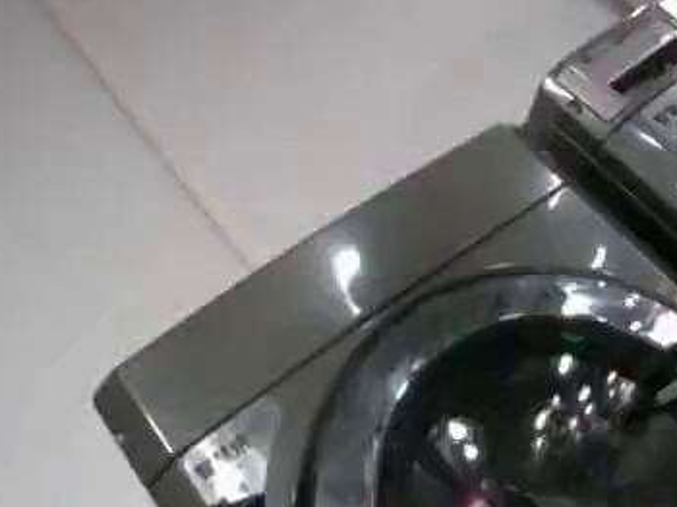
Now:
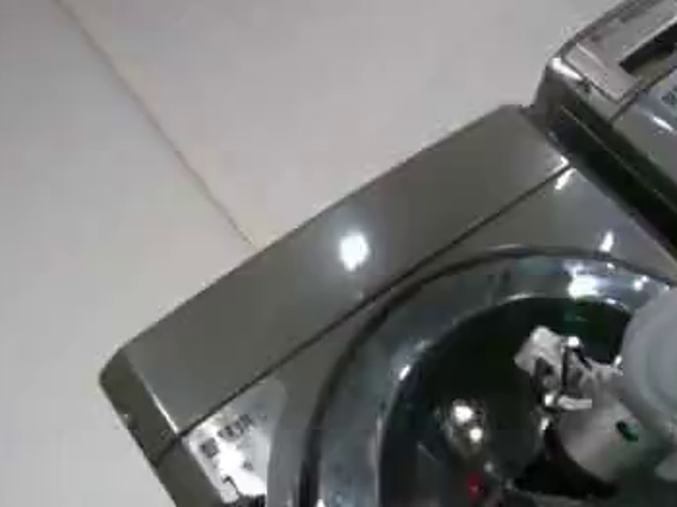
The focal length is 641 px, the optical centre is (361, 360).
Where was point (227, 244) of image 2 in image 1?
[219, 259]
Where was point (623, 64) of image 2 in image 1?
[615, 85]
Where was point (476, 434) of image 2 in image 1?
[472, 452]
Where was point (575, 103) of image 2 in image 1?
[568, 122]
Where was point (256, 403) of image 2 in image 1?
[251, 424]
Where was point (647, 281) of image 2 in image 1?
[638, 299]
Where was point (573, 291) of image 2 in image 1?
[567, 309]
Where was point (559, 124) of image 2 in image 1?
[553, 143]
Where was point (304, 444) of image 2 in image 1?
[300, 464]
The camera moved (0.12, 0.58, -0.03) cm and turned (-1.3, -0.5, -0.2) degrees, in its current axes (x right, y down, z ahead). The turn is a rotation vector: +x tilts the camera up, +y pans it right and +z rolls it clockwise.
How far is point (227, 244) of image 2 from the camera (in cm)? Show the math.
In image 1: (219, 259)
Lens distortion: small
With the camera's turn undone = (219, 259) rotated by (1.3, 0.5, 0.2) degrees = (225, 244)
Parallax in x = 225 − 227 = -2 px, too small to triangulate
Depth by eye ≈ 178.6 cm
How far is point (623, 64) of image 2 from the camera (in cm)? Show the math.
In image 1: (615, 85)
Lens distortion: small
With the camera's turn undone = (615, 85) rotated by (1.3, 0.5, 0.2) degrees = (625, 68)
Parallax in y = 68 − 64 = 4 px, too small to triangulate
Depth by eye ≈ 92.5 cm
